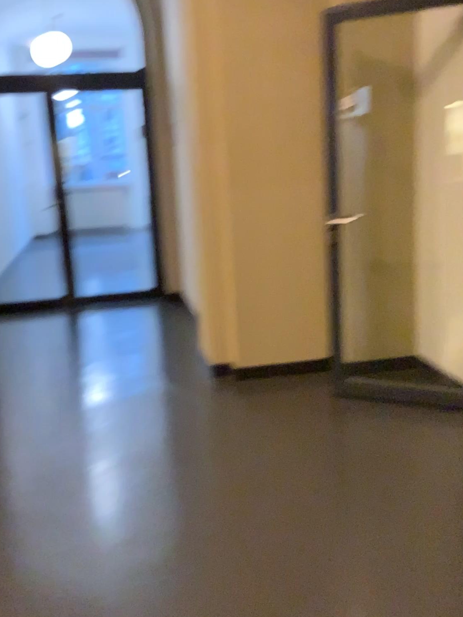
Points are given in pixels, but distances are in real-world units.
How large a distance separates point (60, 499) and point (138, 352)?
185 centimetres

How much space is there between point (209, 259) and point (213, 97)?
3.25 ft

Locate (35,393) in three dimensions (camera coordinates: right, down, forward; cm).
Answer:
(-122, 53, 414)

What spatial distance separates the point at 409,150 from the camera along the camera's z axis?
396cm

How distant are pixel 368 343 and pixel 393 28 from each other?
6.16 ft

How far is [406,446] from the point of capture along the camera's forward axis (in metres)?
3.25

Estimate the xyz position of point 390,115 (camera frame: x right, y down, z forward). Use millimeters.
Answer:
(962, -1165, 4020)

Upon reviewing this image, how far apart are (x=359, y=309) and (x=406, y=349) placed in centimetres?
45

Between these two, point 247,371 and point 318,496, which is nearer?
point 318,496

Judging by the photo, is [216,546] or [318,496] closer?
[216,546]

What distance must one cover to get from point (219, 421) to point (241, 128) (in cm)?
176

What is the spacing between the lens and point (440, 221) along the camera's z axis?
13.0 ft

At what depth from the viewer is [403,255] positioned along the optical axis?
4.02m

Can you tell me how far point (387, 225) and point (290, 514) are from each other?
2.01 meters

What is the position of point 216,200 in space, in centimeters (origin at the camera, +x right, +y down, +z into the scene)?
(-10, -68, 414)

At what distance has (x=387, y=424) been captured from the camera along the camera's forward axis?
352 cm

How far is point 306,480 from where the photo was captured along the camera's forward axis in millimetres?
2969

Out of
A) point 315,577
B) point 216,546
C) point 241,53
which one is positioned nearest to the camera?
point 315,577

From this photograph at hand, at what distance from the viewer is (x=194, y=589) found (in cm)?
228

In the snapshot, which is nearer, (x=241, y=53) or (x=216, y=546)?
(x=216, y=546)

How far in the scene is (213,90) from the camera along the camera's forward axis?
3999mm

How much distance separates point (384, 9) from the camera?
11.2ft

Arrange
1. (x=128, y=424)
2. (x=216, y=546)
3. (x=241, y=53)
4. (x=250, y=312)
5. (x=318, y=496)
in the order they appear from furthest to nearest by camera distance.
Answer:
(x=250, y=312), (x=241, y=53), (x=128, y=424), (x=318, y=496), (x=216, y=546)
